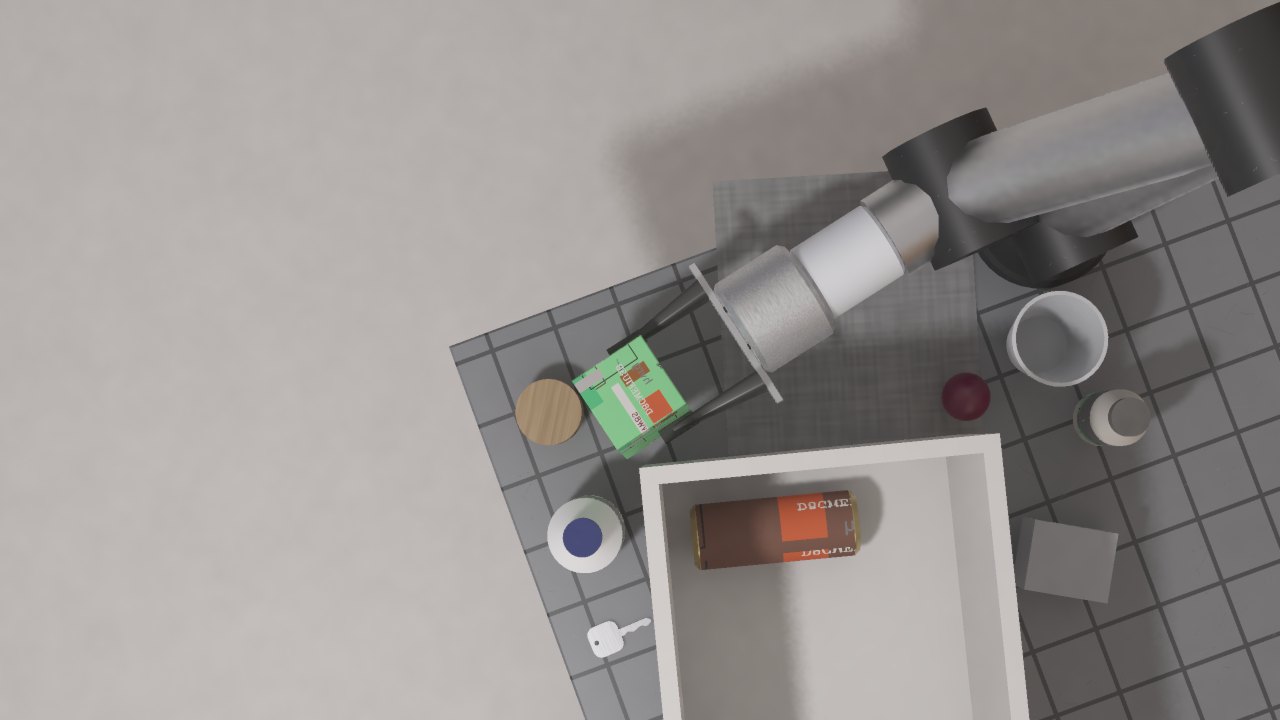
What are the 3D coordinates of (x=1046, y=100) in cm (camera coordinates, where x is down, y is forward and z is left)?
(-29.0, 232.8, -45.4)

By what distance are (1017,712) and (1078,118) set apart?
1.386 ft

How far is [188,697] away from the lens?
7.612ft

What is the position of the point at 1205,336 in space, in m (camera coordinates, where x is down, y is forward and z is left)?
(-0.019, 1.716, -0.466)

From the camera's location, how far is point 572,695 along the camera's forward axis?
2312mm

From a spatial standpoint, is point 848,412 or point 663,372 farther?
point 848,412

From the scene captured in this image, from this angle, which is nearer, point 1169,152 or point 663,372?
point 1169,152

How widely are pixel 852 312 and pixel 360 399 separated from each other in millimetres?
785

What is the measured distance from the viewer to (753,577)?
67.36 inches

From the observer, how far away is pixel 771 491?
5.621 feet

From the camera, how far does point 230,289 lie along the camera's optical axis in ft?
7.67

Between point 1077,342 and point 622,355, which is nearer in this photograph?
point 622,355

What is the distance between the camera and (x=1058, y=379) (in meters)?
1.64

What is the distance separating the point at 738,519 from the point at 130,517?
0.93 m

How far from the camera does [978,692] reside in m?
1.65

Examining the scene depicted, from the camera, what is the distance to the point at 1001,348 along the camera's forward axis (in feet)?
5.64

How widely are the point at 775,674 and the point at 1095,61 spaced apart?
94.5cm

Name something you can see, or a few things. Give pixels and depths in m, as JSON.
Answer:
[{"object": "can", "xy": [775, 530], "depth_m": 1.659}, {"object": "cylinder", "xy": [549, 412], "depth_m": 1.689}]
